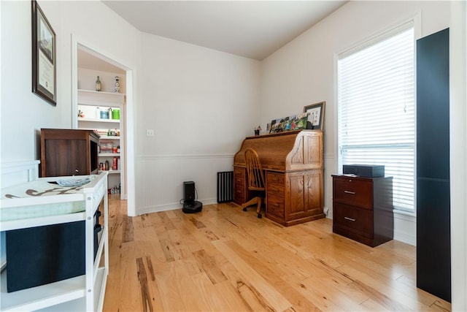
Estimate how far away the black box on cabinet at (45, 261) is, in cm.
83.0
